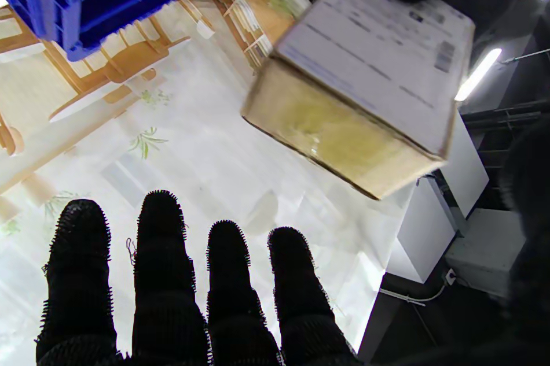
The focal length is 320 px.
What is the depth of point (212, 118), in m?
0.774
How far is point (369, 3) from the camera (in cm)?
16.1
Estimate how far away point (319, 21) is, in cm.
14.2
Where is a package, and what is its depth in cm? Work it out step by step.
Location: (350, 99)
Endpoints: (291, 29), (452, 127)
Apparent span = sqrt((452 - 291)^2 + (127 - 29)^2) = 188 px
Real span ≈ 7.8 cm
Distance from the camera = focal length * real span / apparent span = 320 * 7.8 / 188 = 13.3 cm
